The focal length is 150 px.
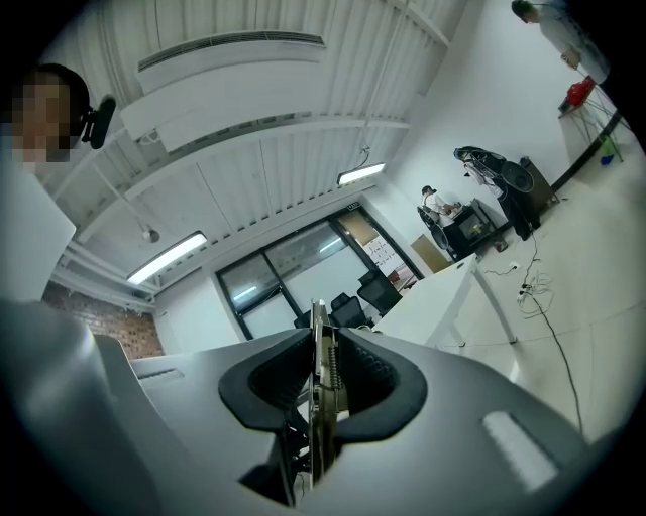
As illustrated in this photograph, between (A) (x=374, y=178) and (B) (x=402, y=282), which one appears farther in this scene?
(A) (x=374, y=178)

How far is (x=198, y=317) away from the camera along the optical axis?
173.0cm

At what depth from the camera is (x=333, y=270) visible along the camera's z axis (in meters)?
2.724

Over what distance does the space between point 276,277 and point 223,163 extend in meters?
1.832

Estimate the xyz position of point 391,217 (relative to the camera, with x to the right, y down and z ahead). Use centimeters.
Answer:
(145.7, -79.8, 307.5)

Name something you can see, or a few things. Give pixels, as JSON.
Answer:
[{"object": "small spring", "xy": [334, 372]}]

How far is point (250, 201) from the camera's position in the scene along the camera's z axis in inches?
78.21

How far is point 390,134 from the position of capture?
7.612 ft

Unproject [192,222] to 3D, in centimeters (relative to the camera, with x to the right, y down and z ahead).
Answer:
(-171.6, -41.3, 158.3)

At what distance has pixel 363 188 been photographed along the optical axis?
3.274 m

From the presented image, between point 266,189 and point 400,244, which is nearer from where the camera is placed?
point 266,189

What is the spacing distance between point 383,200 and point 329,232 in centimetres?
151.0

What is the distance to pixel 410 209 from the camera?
119.18 inches

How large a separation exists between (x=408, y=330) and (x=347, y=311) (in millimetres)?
1583

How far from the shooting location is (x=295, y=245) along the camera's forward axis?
282.7cm

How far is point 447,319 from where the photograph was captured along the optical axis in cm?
46.7

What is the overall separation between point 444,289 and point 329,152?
2.337 meters

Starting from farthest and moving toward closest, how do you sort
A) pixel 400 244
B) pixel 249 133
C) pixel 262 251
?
1. pixel 400 244
2. pixel 262 251
3. pixel 249 133
